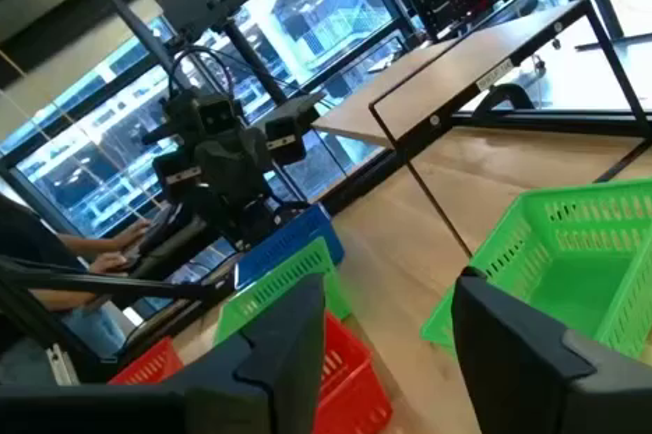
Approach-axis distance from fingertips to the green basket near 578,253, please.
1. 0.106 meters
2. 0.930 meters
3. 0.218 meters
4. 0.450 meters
3
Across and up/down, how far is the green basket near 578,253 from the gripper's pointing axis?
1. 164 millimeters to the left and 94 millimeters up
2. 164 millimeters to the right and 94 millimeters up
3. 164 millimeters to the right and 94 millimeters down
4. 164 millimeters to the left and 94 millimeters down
3
